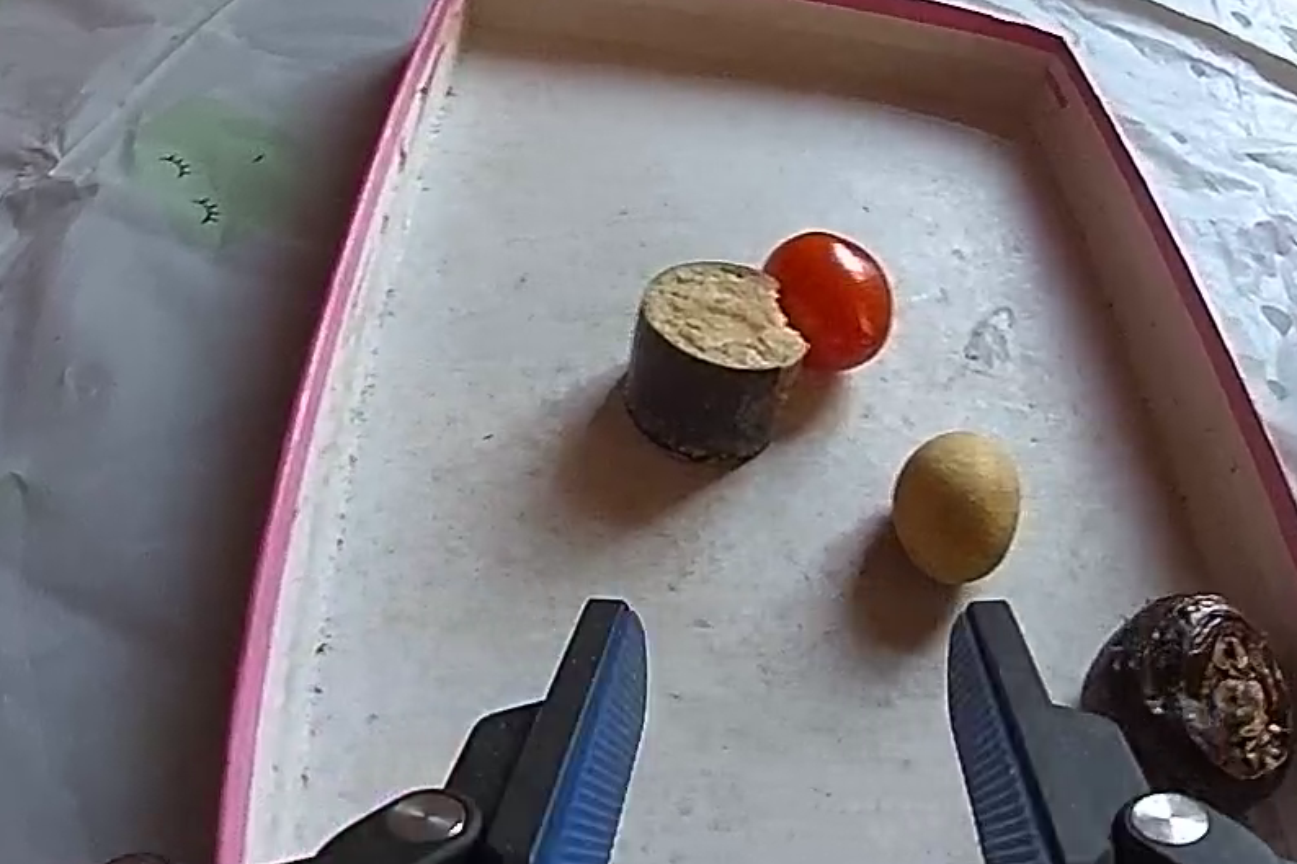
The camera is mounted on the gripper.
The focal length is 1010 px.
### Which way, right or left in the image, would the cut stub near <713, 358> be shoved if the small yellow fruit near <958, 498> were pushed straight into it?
left

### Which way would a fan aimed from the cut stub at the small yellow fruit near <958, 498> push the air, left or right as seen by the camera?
right

